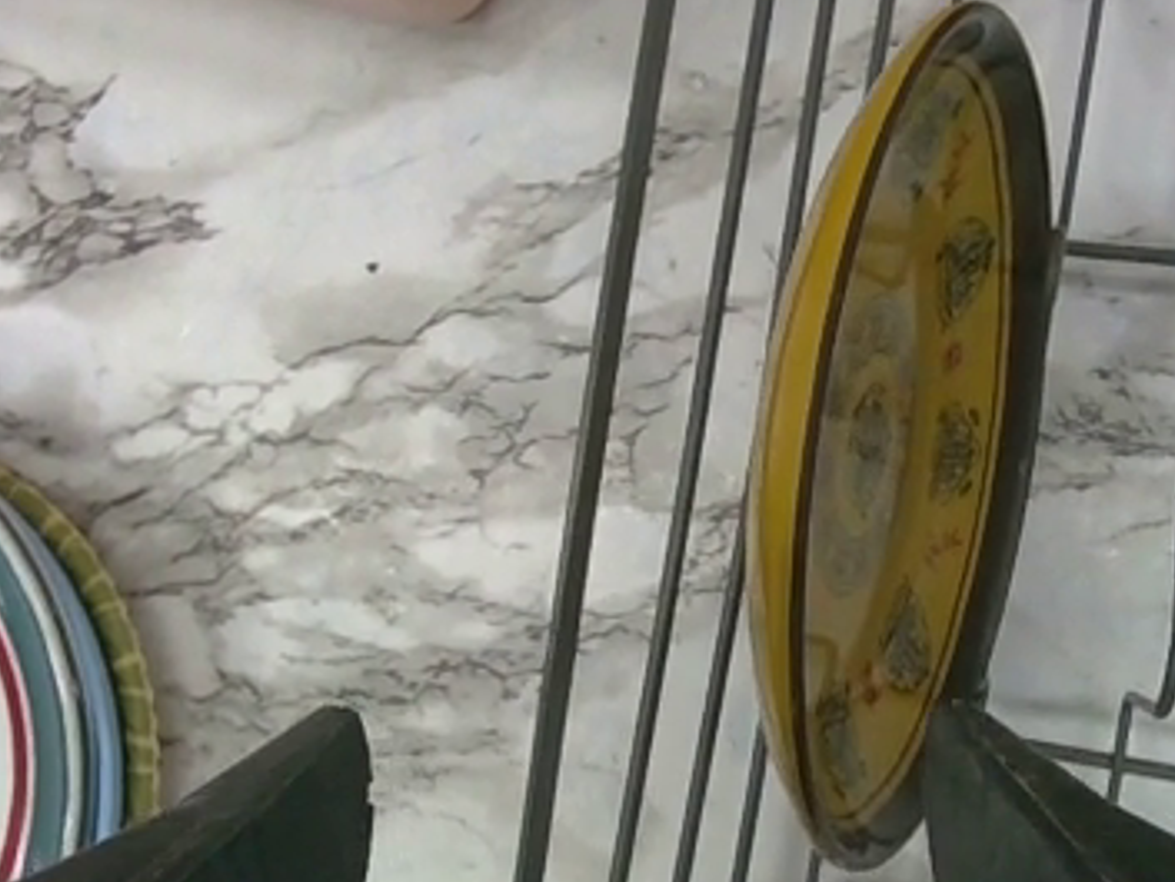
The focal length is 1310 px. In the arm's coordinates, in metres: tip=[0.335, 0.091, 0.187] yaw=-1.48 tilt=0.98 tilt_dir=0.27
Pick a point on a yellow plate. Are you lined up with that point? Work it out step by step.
Yellow plate: at (910, 334)
Going straight down, the gripper lands at: (848, 698)
Offset right in the image ~ 0.022 m
Offset up in the image ~ 0.070 m
Image right, in the arm's axes = (cos(yaw), sin(yaw)) = (cos(-1.48), sin(-1.48)) = (0.091, -0.996)
Image up, in the arm's axes = (-sin(yaw), cos(yaw)) = (0.996, 0.091)
Move = offset right * image right + offset up * image up = 0.022 * (0.091, -0.996) + 0.070 * (0.996, 0.091) = (0.072, -0.016) m
Target = tip + move = (0.335, 0.091) + (0.072, -0.016) = (0.407, 0.075) m
Length of the move = sqrt(0.072**2 + (-0.016)**2) = 0.074 m
Lined up (within 0.02 m)? 0.074 >= 0.02, so no
